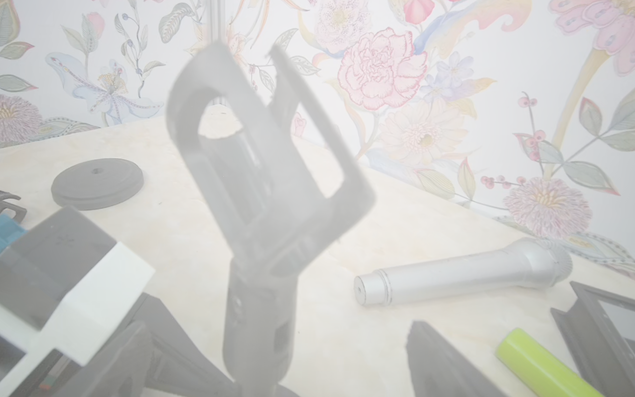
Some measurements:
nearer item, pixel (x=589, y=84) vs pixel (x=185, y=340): pixel (x=185, y=340)
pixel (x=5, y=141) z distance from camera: 45.6 centimetres
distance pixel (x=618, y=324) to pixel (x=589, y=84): 26.1 centimetres
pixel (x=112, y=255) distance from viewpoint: 10.4 centimetres
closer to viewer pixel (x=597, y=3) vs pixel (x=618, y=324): pixel (x=618, y=324)
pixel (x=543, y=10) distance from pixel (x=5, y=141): 86.3 centimetres
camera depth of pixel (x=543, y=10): 39.0 centimetres
